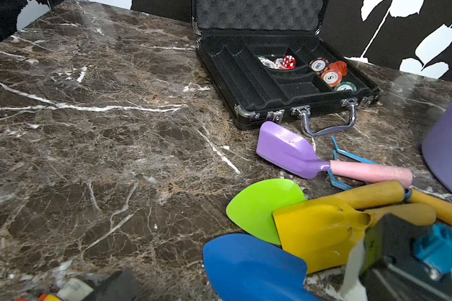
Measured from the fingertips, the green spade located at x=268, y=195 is 169 millimetres away.
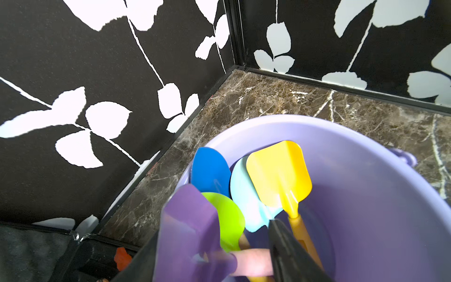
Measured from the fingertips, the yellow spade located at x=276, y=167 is 116 millimetres away.
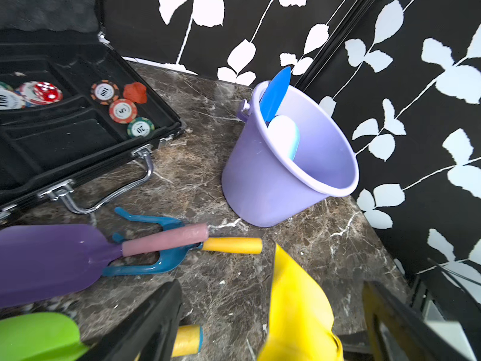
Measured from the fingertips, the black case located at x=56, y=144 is 340 millimetres away.
